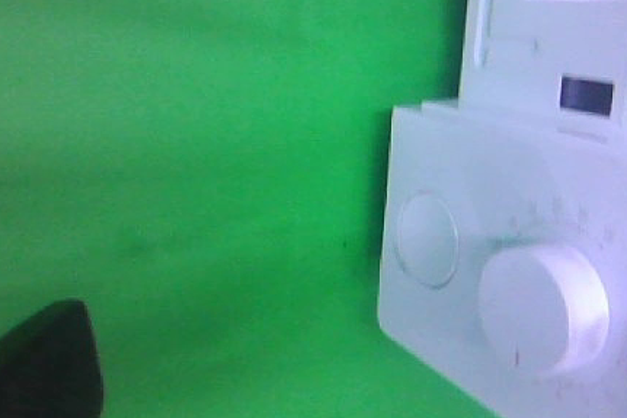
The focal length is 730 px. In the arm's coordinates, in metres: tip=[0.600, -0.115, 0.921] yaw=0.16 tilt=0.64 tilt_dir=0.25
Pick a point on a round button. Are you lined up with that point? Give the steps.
Round button: pixel (541, 293)
Where the gripper would land if lowered vertically: (80, 139)
Offset right in the image ≈ 0.089 m
Offset up in the image ≈ -0.033 m
Image right, in the arm's axes = (cos(yaw), sin(yaw)) = (cos(0.16), sin(0.16)) = (0.987, 0.159)
Image up, in the arm's axes = (-sin(yaw), cos(yaw)) = (-0.159, 0.987)
Move = offset right × image right + offset up × image up = 0.089 × (0.987, 0.159) + (-0.033) × (-0.159, 0.987) = (0.093, -0.018) m
New position = tip + move = (0.600, -0.115) + (0.093, -0.018) = (0.693, -0.133) m
Length of the move = √(0.093² + (-0.018)²) = 0.095 m
Lined up (within 0.02 m)? 0.095 ≥ 0.02, so no
